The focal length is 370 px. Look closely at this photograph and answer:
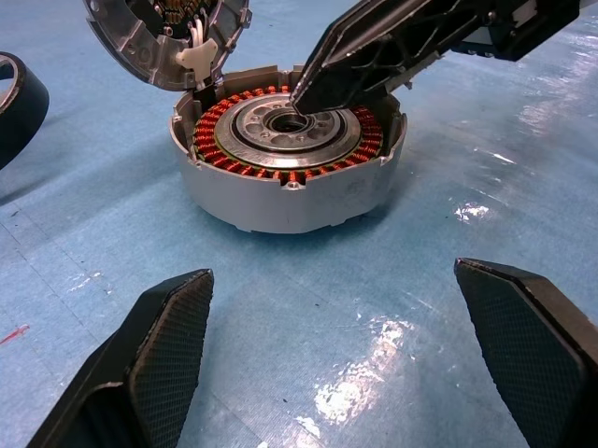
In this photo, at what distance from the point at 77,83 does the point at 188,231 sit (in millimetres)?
157

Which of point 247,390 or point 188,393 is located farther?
point 247,390

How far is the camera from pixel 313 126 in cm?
14.8

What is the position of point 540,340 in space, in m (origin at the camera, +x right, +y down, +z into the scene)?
(0.045, 0.021, 0.068)

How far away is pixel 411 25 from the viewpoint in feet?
0.374

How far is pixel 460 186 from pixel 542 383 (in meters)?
0.120

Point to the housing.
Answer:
[281, 176]

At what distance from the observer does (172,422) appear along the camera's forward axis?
0.243 feet

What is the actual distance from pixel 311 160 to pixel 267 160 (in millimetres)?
16

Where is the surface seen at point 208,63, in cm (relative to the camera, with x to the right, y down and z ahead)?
(-4.0, -7.3, 16.1)

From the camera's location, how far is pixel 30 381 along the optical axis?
0.343 ft

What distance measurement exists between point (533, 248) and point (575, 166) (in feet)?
0.247

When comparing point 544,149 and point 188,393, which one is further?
point 544,149

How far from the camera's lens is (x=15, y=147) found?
0.144 m

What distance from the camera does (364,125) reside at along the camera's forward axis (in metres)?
0.151

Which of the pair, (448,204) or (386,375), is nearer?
(386,375)

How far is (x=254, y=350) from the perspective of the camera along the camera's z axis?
0.114 metres

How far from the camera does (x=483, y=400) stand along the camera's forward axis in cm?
10.8
